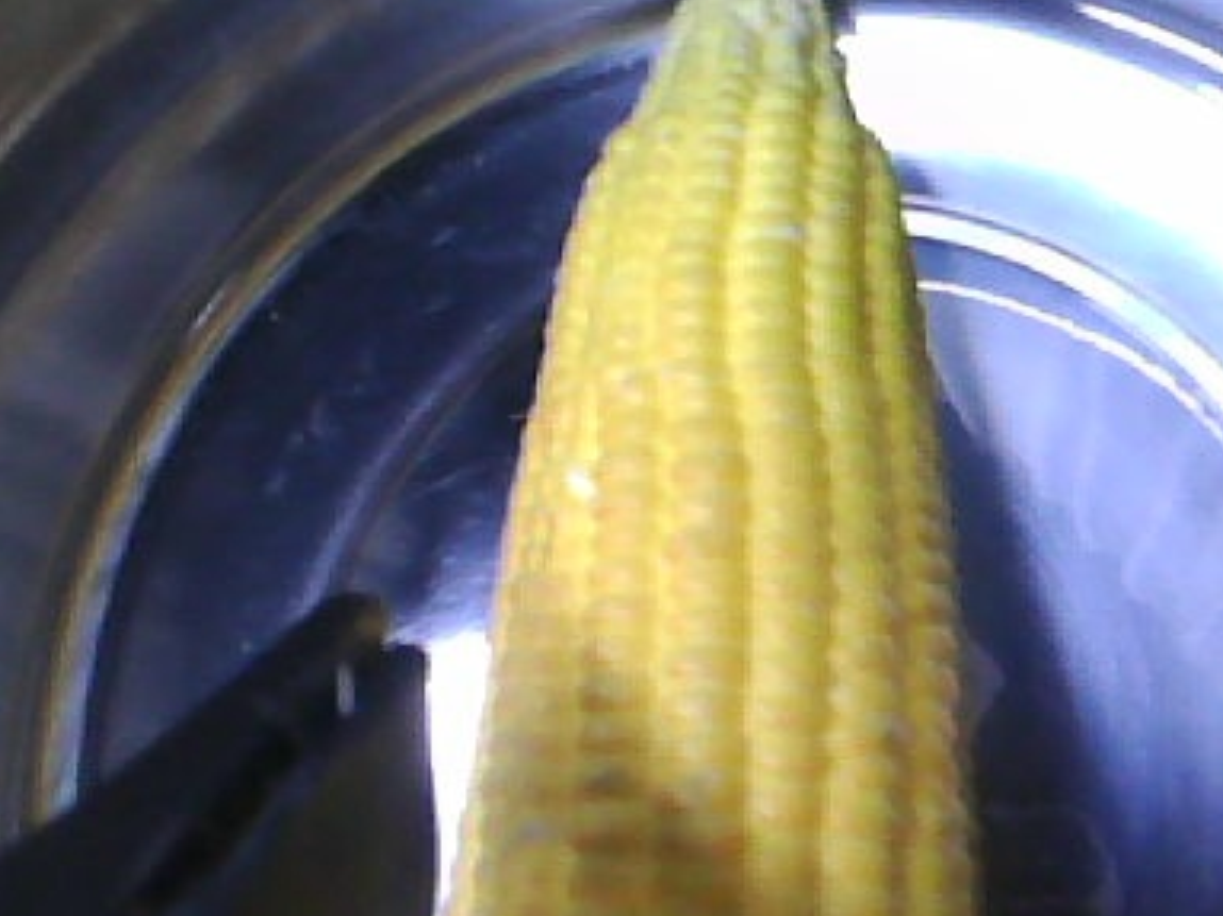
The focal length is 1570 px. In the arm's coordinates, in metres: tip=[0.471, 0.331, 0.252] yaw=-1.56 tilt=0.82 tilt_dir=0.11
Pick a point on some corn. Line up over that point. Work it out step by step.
Corn: at (710, 876)
Spot straight below the gripper: (857, 720)
Offset right in the picture ≈ -0.011 m
Offset up in the picture ≈ -0.011 m
Picture right, in the arm's axes = (cos(yaw), sin(yaw)) = (cos(-1.56), sin(-1.56)) = (0.011, -1.000)
Picture up, in the arm's axes = (-sin(yaw), cos(yaw)) = (1.000, 0.011)
Move = offset right · picture right + offset up · picture up = -0.011 · (0.011, -1.000) + (-0.011) · (1.000, 0.011) = (-0.011, 0.011) m
Target = tip + move = (0.471, 0.331) + (-0.011, 0.011) = (0.460, 0.342) m
Length of the move = √((-0.011)² + 0.011²) = 0.016 m
Lined up already (within 0.02 m)? 0.016 < 0.02, so yes
